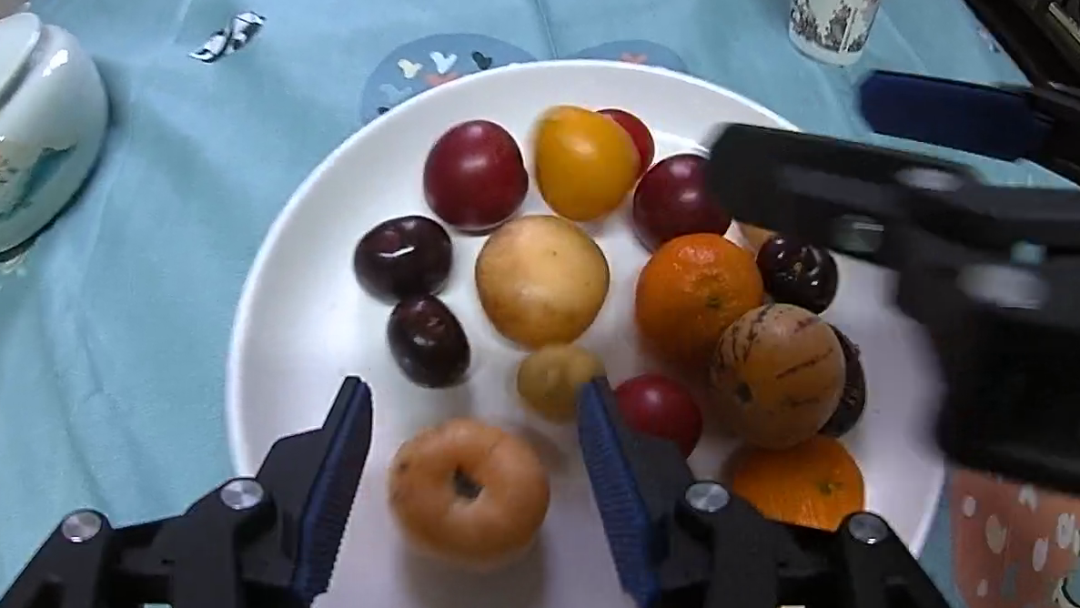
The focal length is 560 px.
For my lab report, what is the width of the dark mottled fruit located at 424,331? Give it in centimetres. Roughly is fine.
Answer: 2 cm
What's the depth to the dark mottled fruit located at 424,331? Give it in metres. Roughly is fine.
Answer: 0.17 m
